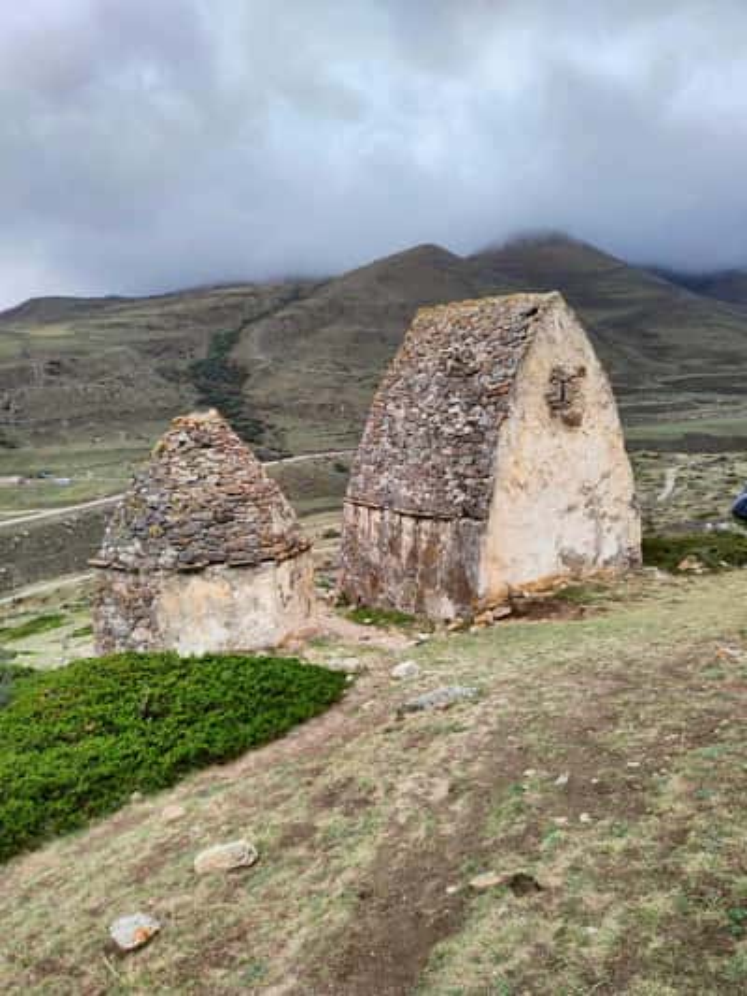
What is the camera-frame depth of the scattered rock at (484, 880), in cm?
546.9
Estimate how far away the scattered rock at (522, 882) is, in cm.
532.4
